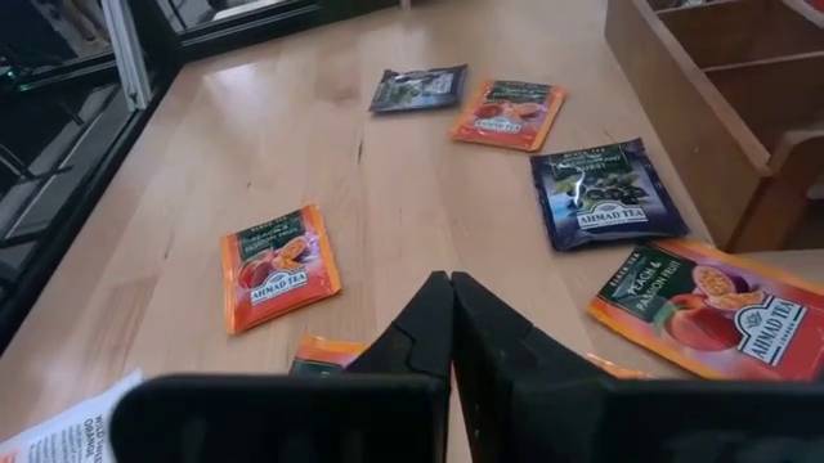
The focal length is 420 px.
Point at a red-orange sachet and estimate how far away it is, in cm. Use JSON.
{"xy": [281, 275], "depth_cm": 23.8}
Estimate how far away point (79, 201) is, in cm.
35.0
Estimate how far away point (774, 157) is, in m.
0.161
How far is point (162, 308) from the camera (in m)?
0.248
